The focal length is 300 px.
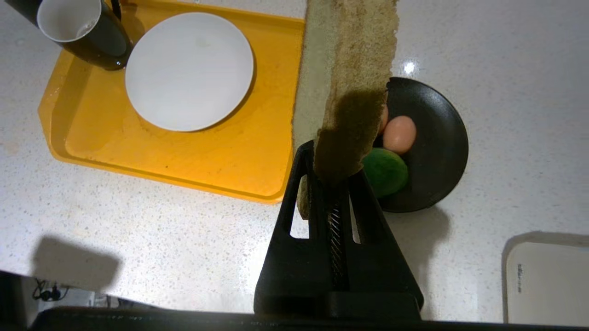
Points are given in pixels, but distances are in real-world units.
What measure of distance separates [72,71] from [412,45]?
55.1 cm

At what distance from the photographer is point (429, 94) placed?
1.438 ft

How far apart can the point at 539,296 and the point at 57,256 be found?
2.163 ft

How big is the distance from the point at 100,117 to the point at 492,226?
619mm

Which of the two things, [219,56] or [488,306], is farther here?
[219,56]

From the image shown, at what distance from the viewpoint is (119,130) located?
0.469m

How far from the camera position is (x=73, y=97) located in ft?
1.558

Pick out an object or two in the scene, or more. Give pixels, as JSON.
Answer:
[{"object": "bread", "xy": [354, 55]}]

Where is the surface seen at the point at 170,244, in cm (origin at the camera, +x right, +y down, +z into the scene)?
(-18.4, 11.4, 43.2)

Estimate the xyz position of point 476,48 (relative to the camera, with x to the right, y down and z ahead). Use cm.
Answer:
(29.2, -19.3, 47.2)

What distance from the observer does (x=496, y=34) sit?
1.557 ft

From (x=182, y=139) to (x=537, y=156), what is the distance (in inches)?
21.08

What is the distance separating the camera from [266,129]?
460 mm

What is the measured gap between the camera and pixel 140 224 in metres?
0.441

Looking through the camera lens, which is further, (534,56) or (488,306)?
(534,56)

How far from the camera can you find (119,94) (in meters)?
0.482

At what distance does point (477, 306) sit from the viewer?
394mm

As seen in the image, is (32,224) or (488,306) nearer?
(488,306)
